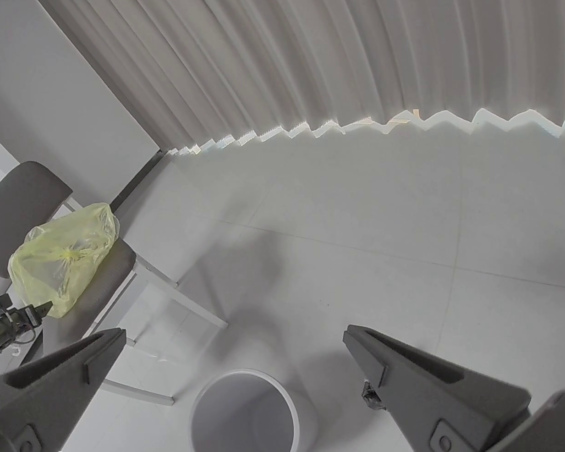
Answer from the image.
The point at x=54, y=87 and the point at x=117, y=107: which of them is farther from the lens? Reply in plain English.
Of the point at x=54, y=87 and the point at x=117, y=107, the one farther from the camera is the point at x=117, y=107.
Find the depth of the point at x=185, y=181. Reply in plain English.
Along the camera's viewing axis, the point at x=185, y=181 is 1.67 m out.
Depth-wise, which is further back, the point at x=132, y=113 or the point at x=200, y=49? Reply in plain English.
For the point at x=132, y=113 versus the point at x=200, y=49, the deeper object is the point at x=132, y=113.
Estimate depth: the point at x=423, y=283. Reply in plain English.
The point at x=423, y=283 sits 0.61 m from the camera.
camera to the point at x=342, y=103 distance pls
Reply in plain English.
The camera's distance to the point at x=342, y=103 comes out to 1.08 m.
Straight-line distance, the point at x=54, y=87 to the point at x=132, y=113? Reply in plain English.
A string stretched from the point at x=54, y=87 to the point at x=132, y=113 would measure 0.82 m.
How far do you reckon the point at x=117, y=107 is from the point at x=423, y=283? Reply in plain English.
Taking depth into account, the point at x=117, y=107 and the point at x=423, y=283 are 2.68 m apart.
